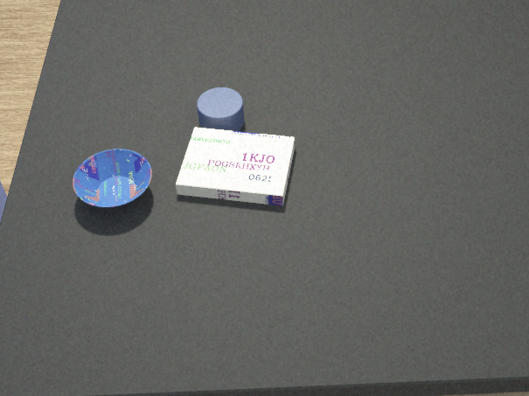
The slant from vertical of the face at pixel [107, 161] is 41°.
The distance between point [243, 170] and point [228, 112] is 8.5 cm.
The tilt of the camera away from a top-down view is 40°.
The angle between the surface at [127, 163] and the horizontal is 48°.
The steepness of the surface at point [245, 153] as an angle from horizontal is 0°.
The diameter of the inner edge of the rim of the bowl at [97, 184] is 8.4 cm.
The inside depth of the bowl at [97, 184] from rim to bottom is 2.3 cm.
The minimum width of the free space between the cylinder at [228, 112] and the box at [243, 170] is 0.5 cm.
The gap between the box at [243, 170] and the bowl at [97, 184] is 2.8 cm.
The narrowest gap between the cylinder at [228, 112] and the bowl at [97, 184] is 9.1 cm.
